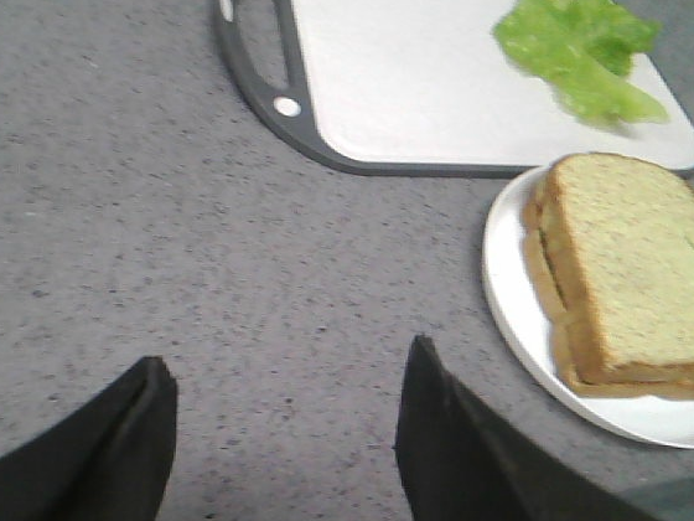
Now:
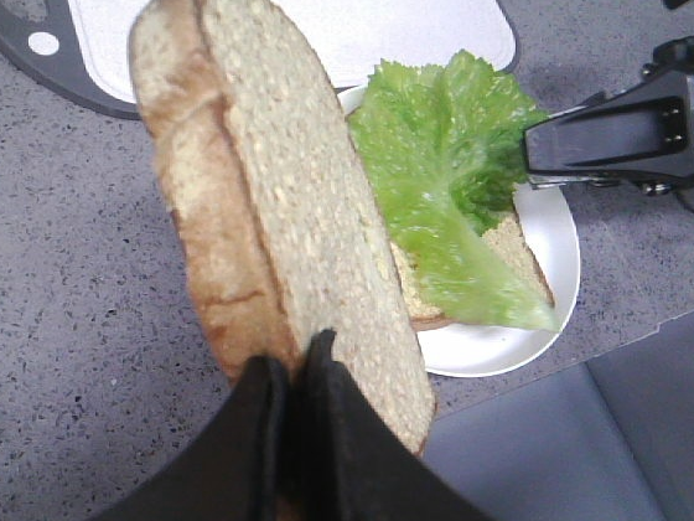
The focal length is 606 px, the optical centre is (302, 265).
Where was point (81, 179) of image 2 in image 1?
[305, 215]
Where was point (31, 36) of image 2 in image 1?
[277, 100]
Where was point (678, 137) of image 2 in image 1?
out of view
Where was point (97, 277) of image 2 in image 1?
[313, 298]
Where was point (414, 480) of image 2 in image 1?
on the gripper
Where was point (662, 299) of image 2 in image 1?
out of view
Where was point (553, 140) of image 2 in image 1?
out of view
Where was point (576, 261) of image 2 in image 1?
out of view
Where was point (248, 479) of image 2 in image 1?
on the gripper
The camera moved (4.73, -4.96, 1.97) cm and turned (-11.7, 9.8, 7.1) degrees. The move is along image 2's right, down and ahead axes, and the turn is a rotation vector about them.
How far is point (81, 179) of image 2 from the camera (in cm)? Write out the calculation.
Match in image 1: (305, 215)
Lens distortion: small
With the camera's turn undone = (305, 215) rotated by (11.7, -9.8, -7.1) degrees = (184, 91)
Disparity in x = 184 - 81 = 103 px
Pixels from centre = 184 - 302 = -118 px
Depth = (focal length * move right - pixels from centre * move ahead) / disparity = (606 * 4.73 - (-118) * 1.97) / 103 = (2866.38 - (-232.46)) / 103 = 3098.84 / 103 = 30.1 cm
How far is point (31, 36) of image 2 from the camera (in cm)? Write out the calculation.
Match in image 1: (277, 100)
Lens distortion: small
With the camera's turn undone = (277, 100) rotated by (11.7, -9.8, -7.1) degrees = (134, -37)
Disparity in x = 134 - 31 = 103 px
Pixels from centre = 134 - 302 = -168 px
Depth = (focal length * move right - pixels from centre * move ahead) / disparity = (606 * 4.73 - (-168) * 1.97) / 103 = (2866.38 - (-330.96)) / 103 = 3197.34 / 103 = 31.0 cm
